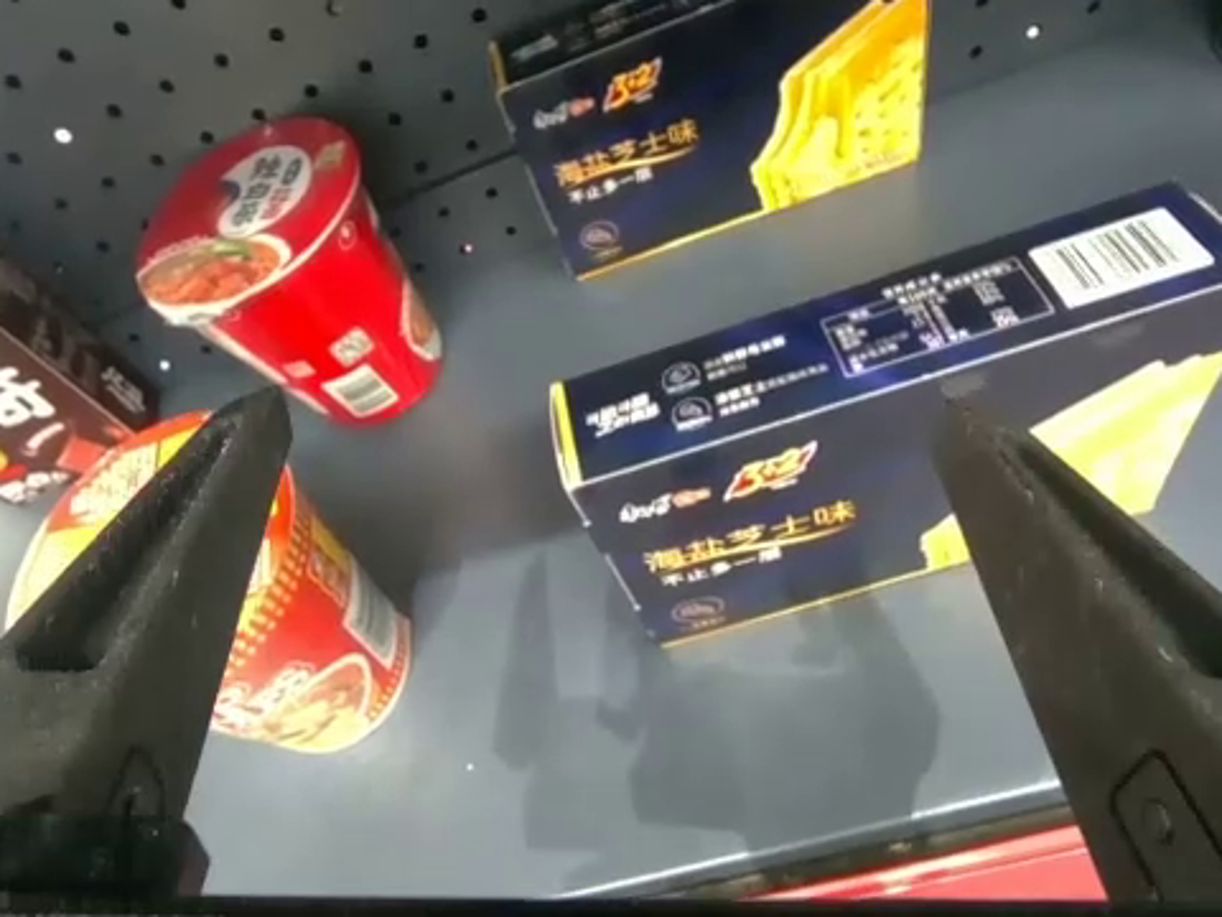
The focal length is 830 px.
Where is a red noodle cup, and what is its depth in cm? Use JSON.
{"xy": [271, 268], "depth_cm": 29.2}
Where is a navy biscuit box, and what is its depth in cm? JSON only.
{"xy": [752, 485], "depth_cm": 21.2}
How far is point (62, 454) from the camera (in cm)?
41.4
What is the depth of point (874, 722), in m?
0.25
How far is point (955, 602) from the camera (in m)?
0.26
